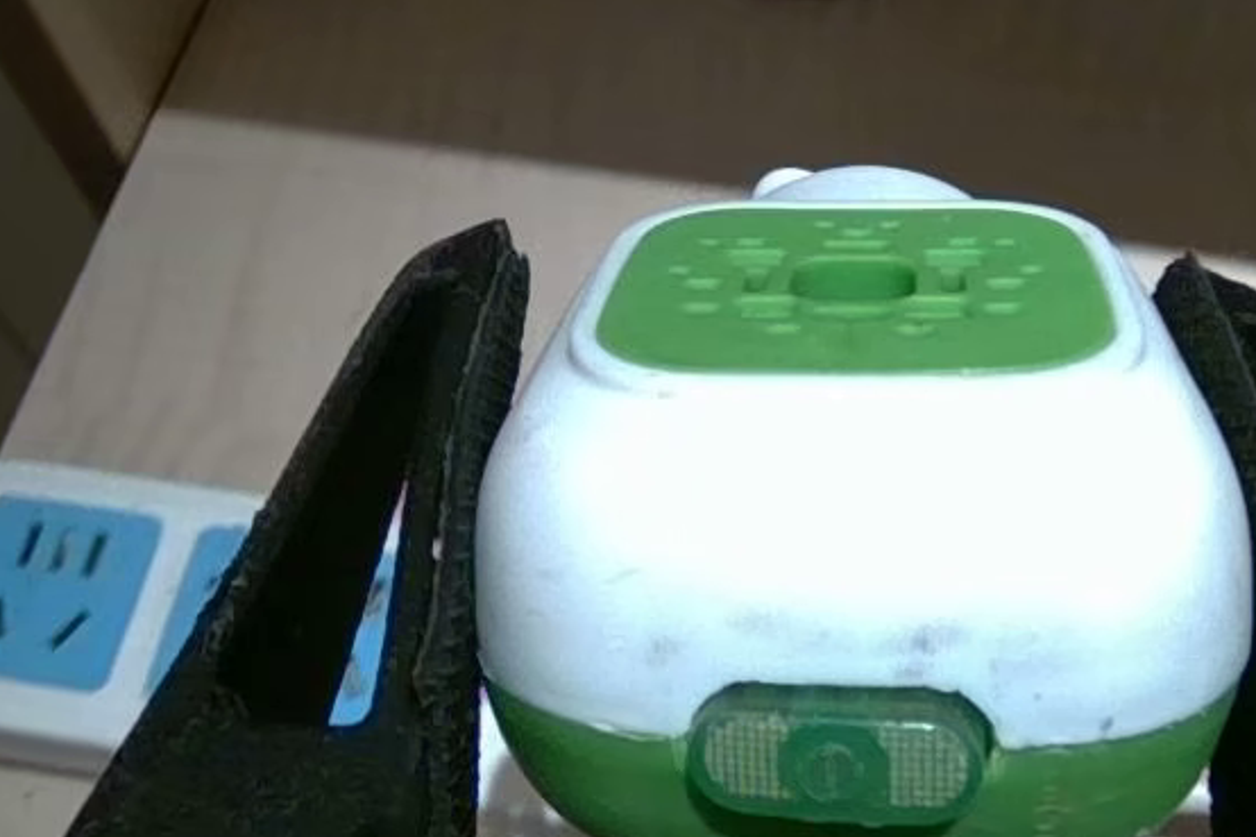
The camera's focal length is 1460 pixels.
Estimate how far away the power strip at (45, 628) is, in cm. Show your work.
Actual size ≈ 5.6 cm
Edges: (25, 762), (71, 468)
Size in pixels = √((71 - 25)² + (762 - 468)²) = 298 px
Depth = focal length · actual size / size in pixels = 1460 · 5.6 / 298 = 27.4 cm
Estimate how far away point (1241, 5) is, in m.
0.379
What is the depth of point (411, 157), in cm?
36.5
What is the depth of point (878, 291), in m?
0.097
